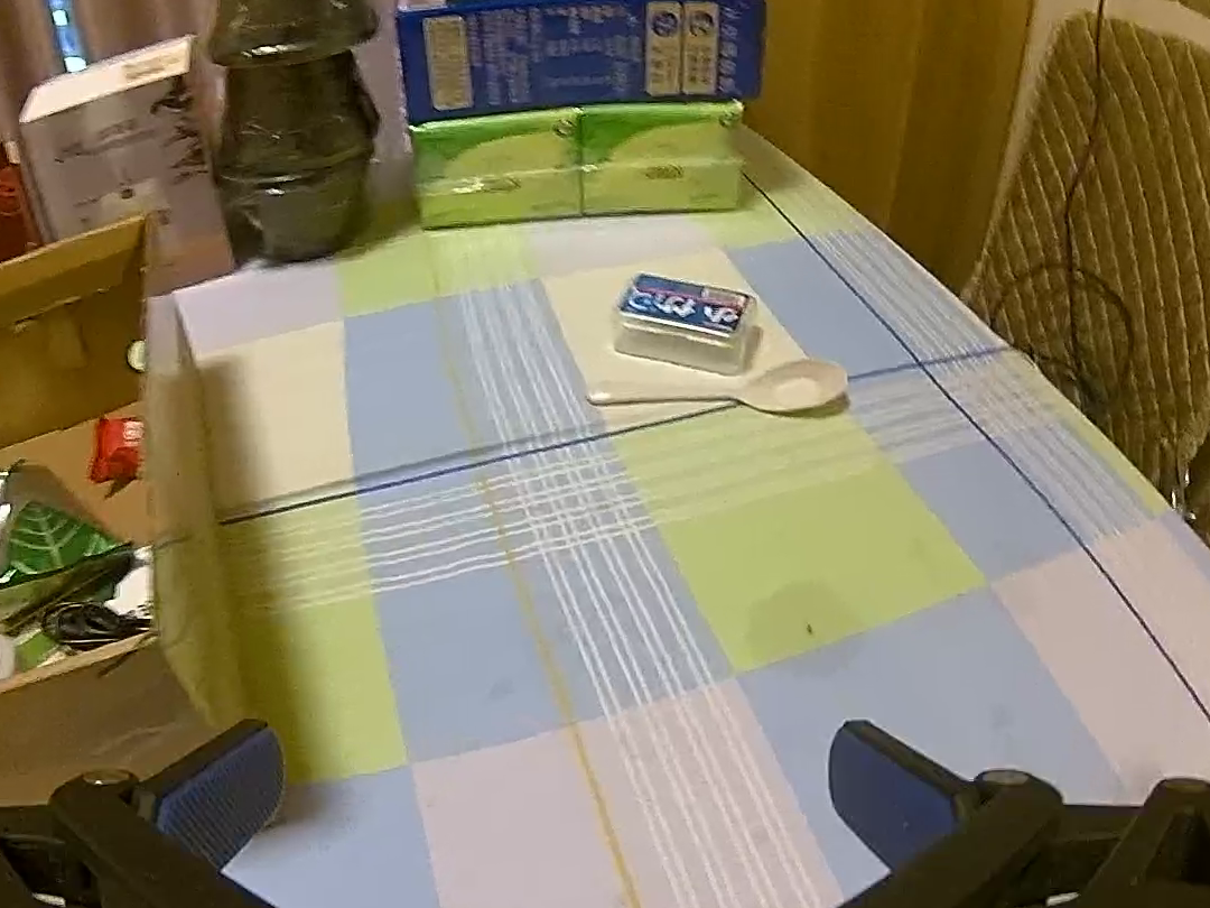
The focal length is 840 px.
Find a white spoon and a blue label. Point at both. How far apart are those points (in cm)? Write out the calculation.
White spoon: pixel (796, 386), depth ≈ 48.9 cm
Blue label: pixel (708, 309), depth ≈ 50.4 cm
Difference in the image plane ≈ 7.1 cm
Depth difference = 50.4 − 48.9 = 1.5 cm
Distance = √(difference in the image plane² + depth difference²) = √(7.1² + 1.5²) = 7.3 cm
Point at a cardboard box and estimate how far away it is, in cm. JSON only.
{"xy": [515, 46], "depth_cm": 54.5}
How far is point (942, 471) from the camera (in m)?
0.447
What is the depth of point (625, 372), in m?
0.515
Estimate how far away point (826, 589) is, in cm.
39.3
